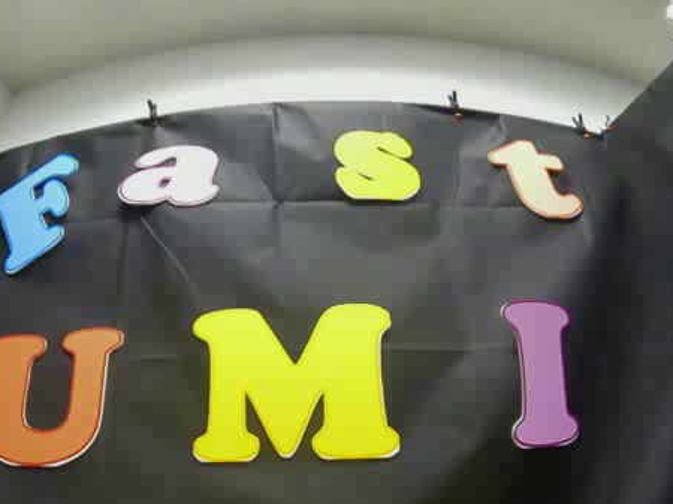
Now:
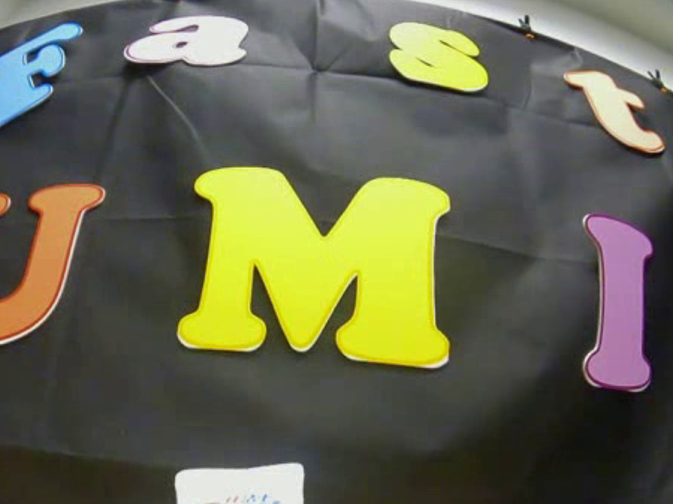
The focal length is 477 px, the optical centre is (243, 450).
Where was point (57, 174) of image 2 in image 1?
[79, 315]
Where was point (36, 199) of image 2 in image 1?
[68, 341]
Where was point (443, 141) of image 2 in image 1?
[384, 256]
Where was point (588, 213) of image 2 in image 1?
[507, 301]
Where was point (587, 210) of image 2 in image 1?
[507, 297]
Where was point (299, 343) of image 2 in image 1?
[285, 451]
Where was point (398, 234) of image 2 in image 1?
[352, 353]
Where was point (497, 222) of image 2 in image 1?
[432, 323]
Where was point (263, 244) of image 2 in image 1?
[250, 374]
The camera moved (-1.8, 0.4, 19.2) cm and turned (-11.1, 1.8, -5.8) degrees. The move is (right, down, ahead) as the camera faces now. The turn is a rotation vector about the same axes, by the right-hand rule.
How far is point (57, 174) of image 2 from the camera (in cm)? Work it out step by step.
In image 1: (79, 315)
Lens distortion: too large to triangulate
Estimated depth ≈ 54.3 cm
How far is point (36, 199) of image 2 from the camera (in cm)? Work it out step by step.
In image 1: (68, 341)
Lens distortion: too large to triangulate
Estimated depth ≈ 54.2 cm
